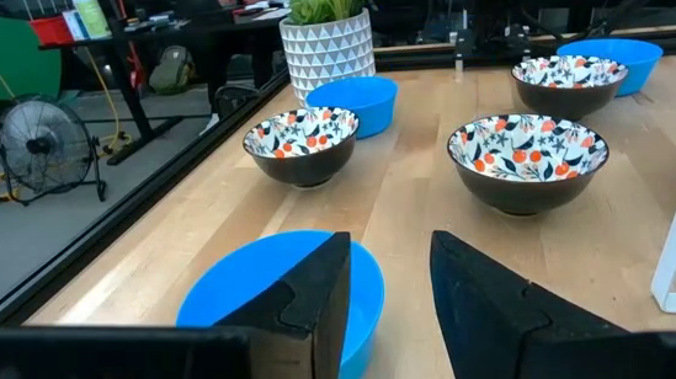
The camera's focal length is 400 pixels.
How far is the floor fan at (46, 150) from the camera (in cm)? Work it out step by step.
True size ~ 52.2 cm
Opposite edges: (45, 97), (48, 194)
Apparent size = sqrt((48 - 45)**2 + (194 - 97)**2) = 97 px
Distance = focal length * true size / apparent size = 400 * 52.2 / 97 = 215.3 cm
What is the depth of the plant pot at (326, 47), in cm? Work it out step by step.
True size ~ 12.4 cm
Opposite edges: (288, 63), (372, 51)
Apparent size = sqrt((372 - 288)**2 + (63 - 51)**2) = 85 px
Distance = focal length * true size / apparent size = 400 * 12.4 / 85 = 58.4 cm
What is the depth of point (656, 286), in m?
0.243
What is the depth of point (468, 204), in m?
0.361
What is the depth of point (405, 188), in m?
0.398
